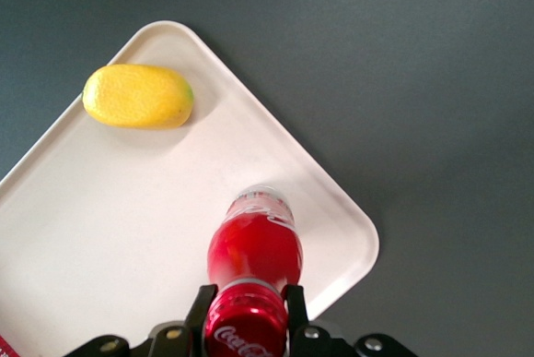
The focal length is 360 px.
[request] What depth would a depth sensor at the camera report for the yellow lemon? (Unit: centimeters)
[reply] 25.2 cm
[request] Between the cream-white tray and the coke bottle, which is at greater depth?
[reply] the cream-white tray
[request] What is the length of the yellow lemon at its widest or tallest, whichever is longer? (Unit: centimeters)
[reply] 8.0 cm
